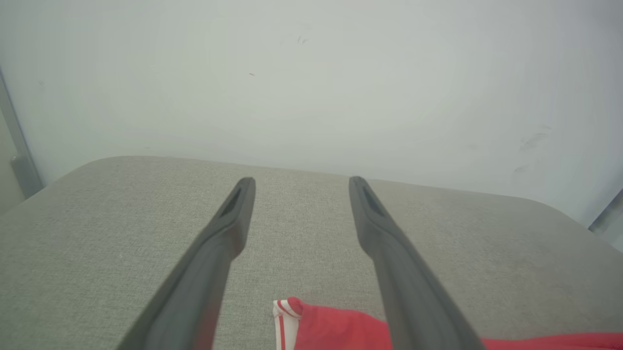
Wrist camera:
distance from camera to the garment at (336, 325)?

8.4 inches from the camera.

distance from camera to the point at (548, 98)?

25.6 inches from the camera.

distance from camera to the point at (540, 104)?

25.8 inches from the camera.

